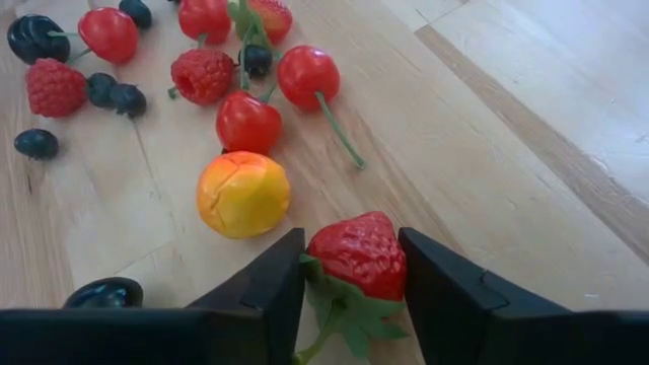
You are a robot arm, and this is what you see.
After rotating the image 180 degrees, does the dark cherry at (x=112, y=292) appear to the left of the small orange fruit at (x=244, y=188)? no
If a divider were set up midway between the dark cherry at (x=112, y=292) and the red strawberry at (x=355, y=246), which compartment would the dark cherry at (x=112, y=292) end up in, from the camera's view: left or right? left
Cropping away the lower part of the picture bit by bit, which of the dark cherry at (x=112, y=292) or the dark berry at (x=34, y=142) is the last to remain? the dark berry
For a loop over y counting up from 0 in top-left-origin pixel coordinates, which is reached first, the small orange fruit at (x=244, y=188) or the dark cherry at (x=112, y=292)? the small orange fruit
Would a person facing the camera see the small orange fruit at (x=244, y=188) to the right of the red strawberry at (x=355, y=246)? yes
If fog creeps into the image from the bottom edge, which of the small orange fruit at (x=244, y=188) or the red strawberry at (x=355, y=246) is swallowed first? the red strawberry
